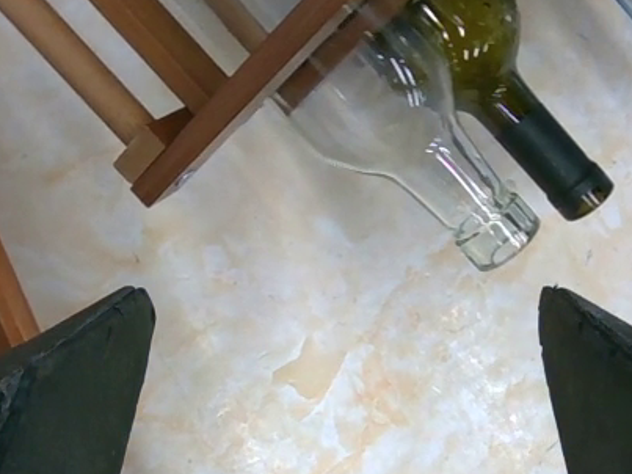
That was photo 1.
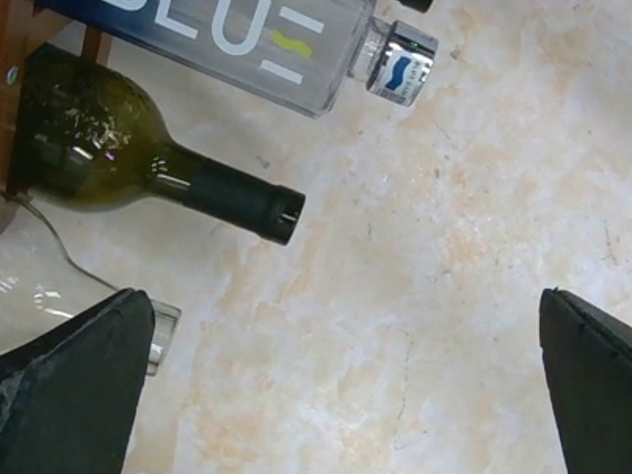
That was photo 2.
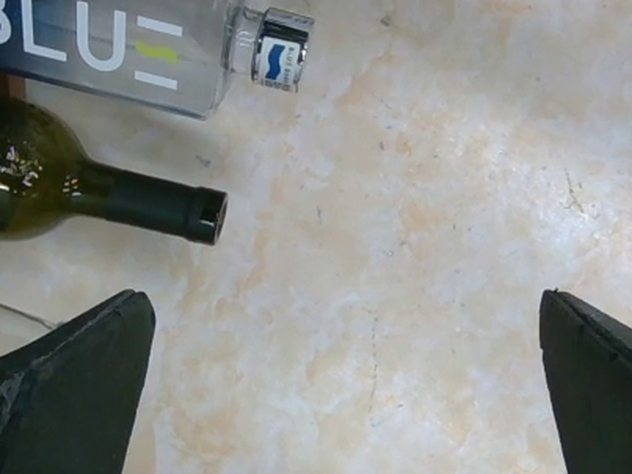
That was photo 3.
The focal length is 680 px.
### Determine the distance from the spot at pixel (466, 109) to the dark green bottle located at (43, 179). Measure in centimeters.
Best guess: 26.8 cm.

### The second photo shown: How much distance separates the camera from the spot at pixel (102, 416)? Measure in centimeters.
Roughly 12.0 cm.

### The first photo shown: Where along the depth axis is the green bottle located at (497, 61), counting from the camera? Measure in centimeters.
31.2 cm.

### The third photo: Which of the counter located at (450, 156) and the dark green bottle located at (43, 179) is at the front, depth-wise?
It looks like the dark green bottle is nearer.

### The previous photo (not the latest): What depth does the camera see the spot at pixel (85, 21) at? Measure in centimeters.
About 29.1 cm.

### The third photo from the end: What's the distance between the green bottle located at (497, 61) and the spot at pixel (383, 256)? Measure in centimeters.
Close to 12.9 cm.

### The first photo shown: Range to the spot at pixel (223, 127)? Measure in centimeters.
About 19.3 cm.

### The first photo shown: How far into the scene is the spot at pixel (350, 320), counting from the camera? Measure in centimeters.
Estimated at 38.1 cm.

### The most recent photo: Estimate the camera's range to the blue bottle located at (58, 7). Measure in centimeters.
Roughly 27.4 cm from the viewpoint.

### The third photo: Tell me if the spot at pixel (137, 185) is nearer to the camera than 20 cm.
No

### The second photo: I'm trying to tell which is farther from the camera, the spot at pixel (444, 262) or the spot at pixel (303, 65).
The farther one is the spot at pixel (444, 262).

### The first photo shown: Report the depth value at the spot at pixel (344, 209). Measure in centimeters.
The camera is 38.7 cm from the spot at pixel (344, 209).

